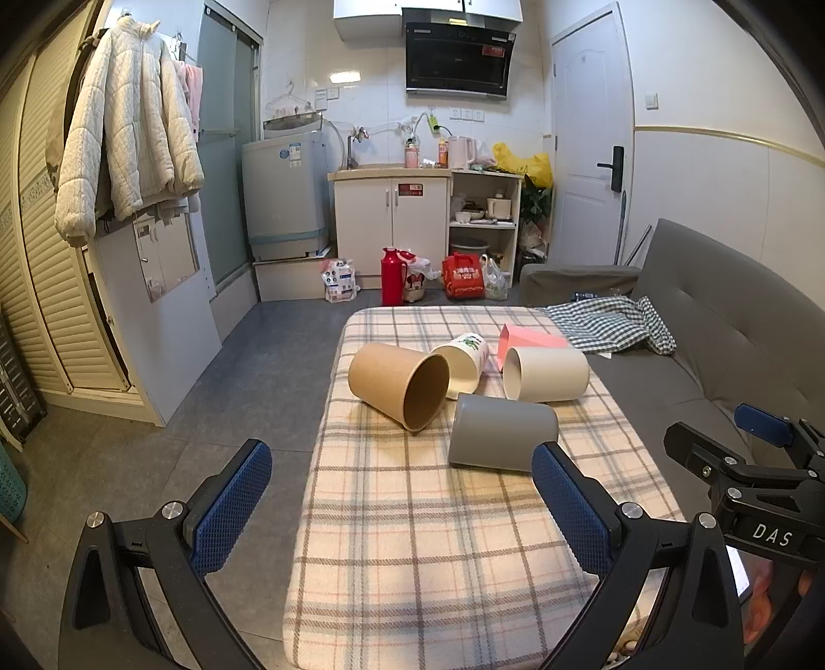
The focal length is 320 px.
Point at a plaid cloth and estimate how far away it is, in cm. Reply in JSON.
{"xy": [425, 564], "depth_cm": 21.8}
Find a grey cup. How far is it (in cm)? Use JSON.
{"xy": [496, 433], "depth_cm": 26.4}
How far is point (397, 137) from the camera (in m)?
1.878
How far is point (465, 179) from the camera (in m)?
1.888
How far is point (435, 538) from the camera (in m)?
0.238
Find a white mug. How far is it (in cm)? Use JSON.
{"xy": [468, 352], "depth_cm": 36.5}
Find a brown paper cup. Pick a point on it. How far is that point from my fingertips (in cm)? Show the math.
Where the fingertips would meet: pixel (400, 435), depth: about 13.1 cm
Brown paper cup: pixel (405, 385), depth: about 30.4 cm
Ahead = object depth - fingertip depth = 30.4 - 13.1 = 17.3 cm
Right of the fingertips: about 0.5 cm
Down from the fingertips: about -0.4 cm
Total distance = sqrt(ahead^2 + right^2 + down^2) = sqrt(17.3^2 + 0.5^2 + (-0.4)^2) = 17.3 cm
